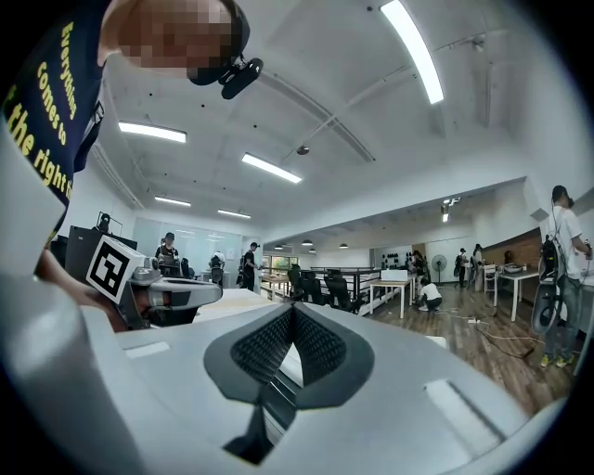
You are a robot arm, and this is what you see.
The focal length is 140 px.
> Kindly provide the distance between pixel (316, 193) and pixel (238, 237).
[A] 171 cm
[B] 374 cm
[B]
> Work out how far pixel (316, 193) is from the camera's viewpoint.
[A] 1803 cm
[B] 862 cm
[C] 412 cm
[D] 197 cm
[C]
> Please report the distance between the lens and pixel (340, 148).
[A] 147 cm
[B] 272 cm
[B]
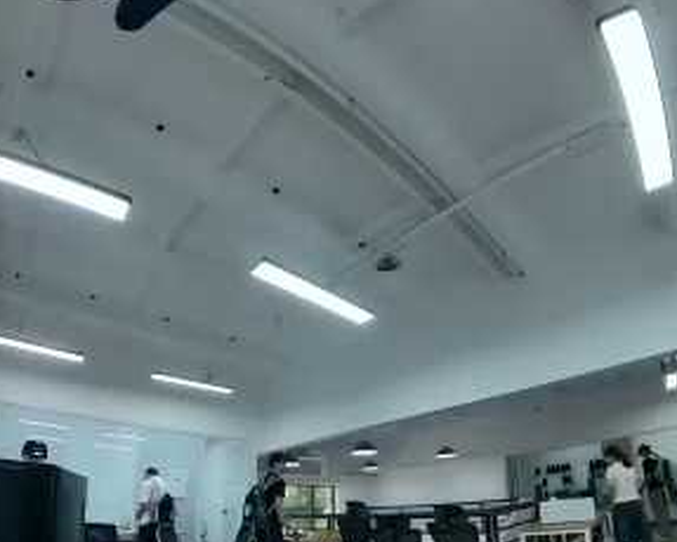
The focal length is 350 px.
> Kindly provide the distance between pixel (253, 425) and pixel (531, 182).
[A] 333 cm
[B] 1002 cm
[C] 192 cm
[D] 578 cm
[D]
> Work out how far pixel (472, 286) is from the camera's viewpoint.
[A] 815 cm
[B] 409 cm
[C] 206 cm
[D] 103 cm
[B]
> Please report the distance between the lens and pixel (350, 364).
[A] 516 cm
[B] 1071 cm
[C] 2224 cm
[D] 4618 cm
[A]
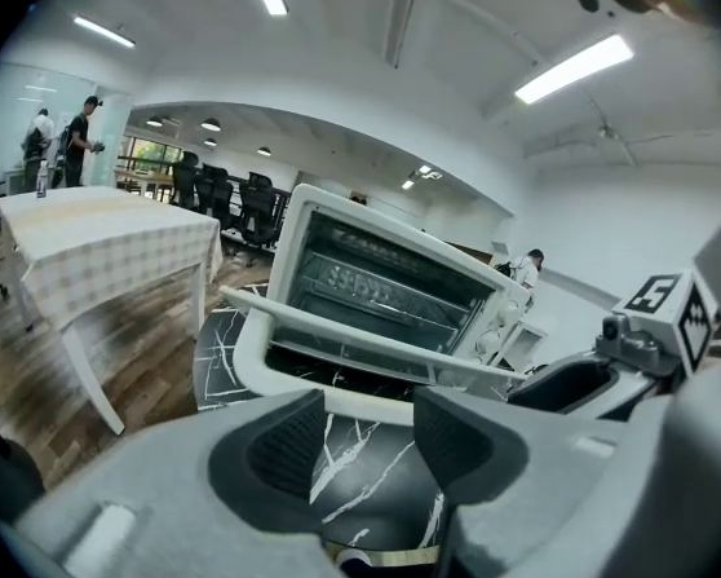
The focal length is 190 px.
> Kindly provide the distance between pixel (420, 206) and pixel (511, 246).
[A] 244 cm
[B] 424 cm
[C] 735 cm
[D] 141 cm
[A]
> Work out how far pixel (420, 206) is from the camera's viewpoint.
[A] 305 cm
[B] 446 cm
[B]
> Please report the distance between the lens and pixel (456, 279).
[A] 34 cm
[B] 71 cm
[A]
